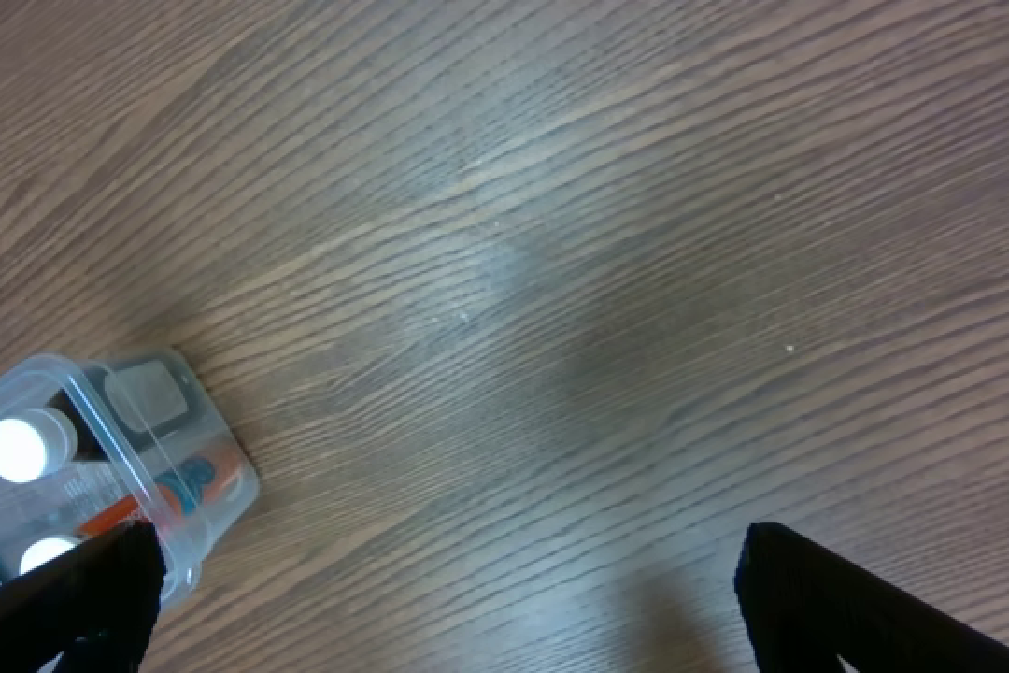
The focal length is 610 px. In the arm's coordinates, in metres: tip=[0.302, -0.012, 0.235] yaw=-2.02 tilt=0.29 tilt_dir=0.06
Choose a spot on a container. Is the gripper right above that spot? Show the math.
Container: pixel (150, 417)
Going straight down, the gripper lands at: (508, 322)
Offset right in the image ~ -0.184 m
Offset up in the image ~ -0.047 m
Image right, in the arm's axes = (cos(yaw), sin(yaw)) = (cos(-2.02), sin(-2.02)) = (-0.434, -0.901)
Image up, in the arm's axes = (-sin(yaw), cos(yaw)) = (0.901, -0.434)
Move = offset right * image right + offset up * image up = -0.184 * (-0.434, -0.901) + (-0.047) * (0.901, -0.434) = (0.038, 0.186) m
Target = tip + move = (0.302, -0.012) + (0.038, 0.186) = (0.340, 0.174) m
Distance to move = sqrt(0.038**2 + 0.186**2) = 0.190 m
Lined up (within 0.02 m)? 0.190 >= 0.02, so no
